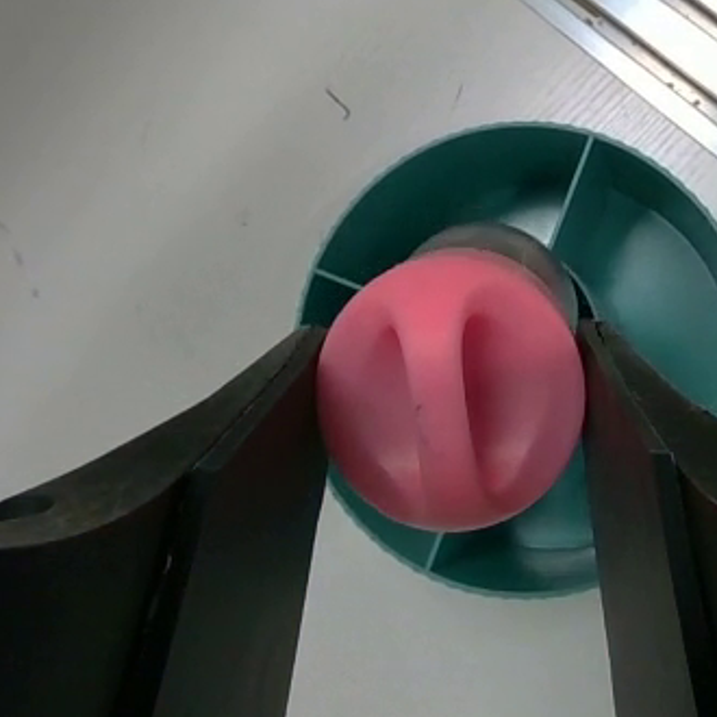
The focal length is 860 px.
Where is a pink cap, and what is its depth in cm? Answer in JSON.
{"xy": [450, 372], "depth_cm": 12.1}
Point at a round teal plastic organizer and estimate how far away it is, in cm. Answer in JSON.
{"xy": [652, 268], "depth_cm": 32.9}
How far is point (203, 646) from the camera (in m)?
0.079
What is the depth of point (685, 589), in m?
0.069
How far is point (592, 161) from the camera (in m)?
0.285
